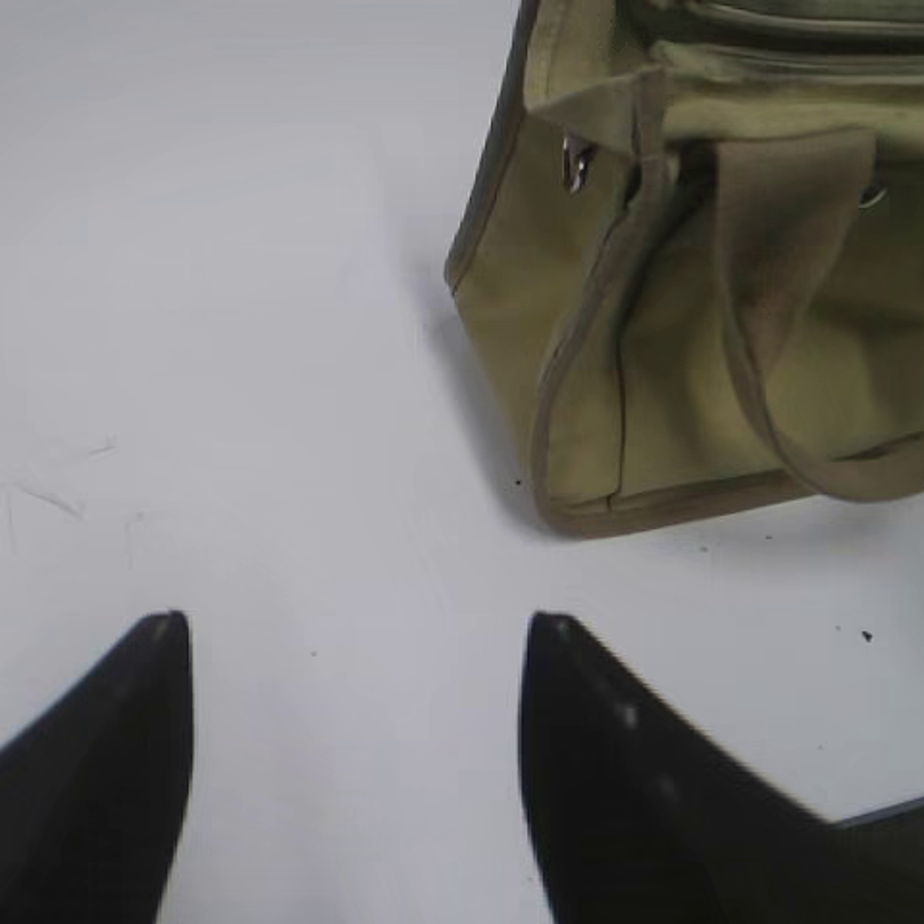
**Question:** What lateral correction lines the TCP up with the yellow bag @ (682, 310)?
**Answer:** Right: 11.6 cm

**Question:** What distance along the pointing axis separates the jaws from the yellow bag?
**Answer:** About 21.9 cm

